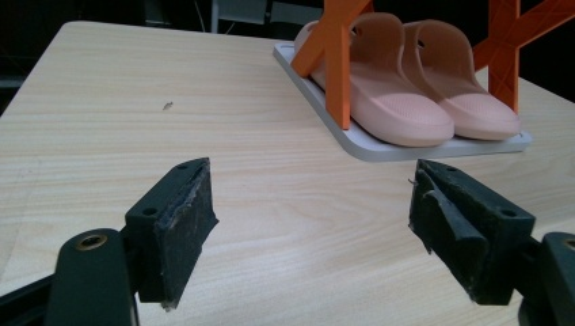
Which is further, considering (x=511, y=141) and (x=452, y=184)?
(x=511, y=141)

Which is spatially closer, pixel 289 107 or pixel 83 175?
pixel 83 175

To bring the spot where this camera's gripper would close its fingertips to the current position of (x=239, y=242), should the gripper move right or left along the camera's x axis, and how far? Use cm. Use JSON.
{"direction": "left", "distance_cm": 3.7}

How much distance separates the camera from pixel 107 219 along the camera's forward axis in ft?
0.529

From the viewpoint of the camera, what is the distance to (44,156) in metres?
0.188

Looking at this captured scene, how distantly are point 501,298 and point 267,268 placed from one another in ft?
0.358

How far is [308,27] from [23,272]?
35.9 cm

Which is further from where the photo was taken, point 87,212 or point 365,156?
point 365,156

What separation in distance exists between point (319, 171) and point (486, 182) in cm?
15.9

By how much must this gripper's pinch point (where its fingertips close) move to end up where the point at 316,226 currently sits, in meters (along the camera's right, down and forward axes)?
(0.009, 0.032, 0.073)

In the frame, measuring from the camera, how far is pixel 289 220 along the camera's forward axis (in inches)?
7.31

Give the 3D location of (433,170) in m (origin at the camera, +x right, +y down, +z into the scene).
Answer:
(0.045, 0.002, 0.091)

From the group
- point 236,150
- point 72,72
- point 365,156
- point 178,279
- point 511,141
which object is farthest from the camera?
point 511,141

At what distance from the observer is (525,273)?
2.57 inches

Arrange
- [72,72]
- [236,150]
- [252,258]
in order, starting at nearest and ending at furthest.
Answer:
[252,258] → [236,150] → [72,72]

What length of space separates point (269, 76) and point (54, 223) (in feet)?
0.862

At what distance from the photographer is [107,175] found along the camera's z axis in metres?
0.185

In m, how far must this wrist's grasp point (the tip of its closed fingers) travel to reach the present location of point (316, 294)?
0.070

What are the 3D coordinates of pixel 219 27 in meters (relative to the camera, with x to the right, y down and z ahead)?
(-0.442, -0.871, 1.890)

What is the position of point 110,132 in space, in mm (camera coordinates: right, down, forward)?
(-132, -23, 219)

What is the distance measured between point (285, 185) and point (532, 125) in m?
0.395

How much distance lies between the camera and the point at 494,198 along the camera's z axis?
0.245ft

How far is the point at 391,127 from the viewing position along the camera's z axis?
0.251 meters

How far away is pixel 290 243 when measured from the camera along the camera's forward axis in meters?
0.172

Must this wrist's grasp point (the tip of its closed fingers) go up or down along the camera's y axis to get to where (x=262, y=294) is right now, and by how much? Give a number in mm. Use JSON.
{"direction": "down", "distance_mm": 57}

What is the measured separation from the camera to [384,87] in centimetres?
28.5

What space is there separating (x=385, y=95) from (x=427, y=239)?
0.203 metres
